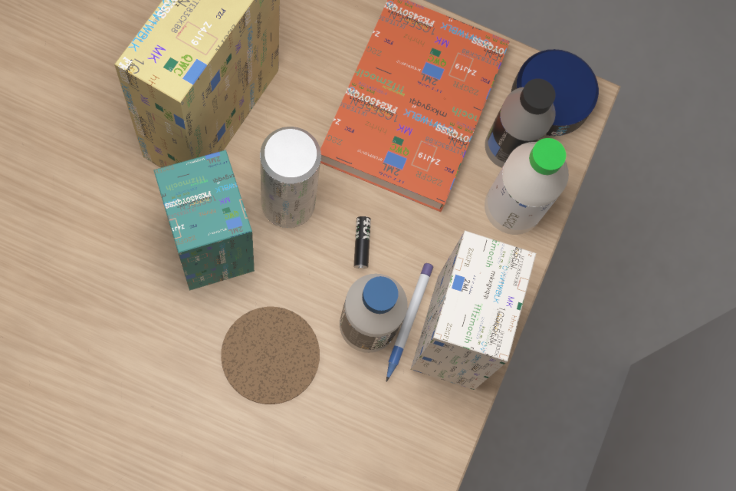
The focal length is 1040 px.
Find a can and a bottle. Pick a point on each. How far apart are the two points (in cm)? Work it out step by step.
Can: at (289, 176), depth ≈ 89.6 cm
Bottle: at (527, 186), depth ≈ 93.8 cm
Offset in the image plane ≈ 21.1 cm
Depth offset = 93.8 - 89.6 = 4.2 cm
Total distance = sqrt(offset in the image plane^2 + depth offset^2) = sqrt(21.1^2 + 4.2^2) = 21.5 cm
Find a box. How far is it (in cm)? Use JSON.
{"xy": [474, 311], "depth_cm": 86.1}
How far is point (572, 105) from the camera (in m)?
1.050
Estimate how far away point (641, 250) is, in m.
2.028
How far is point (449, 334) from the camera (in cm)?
85.3
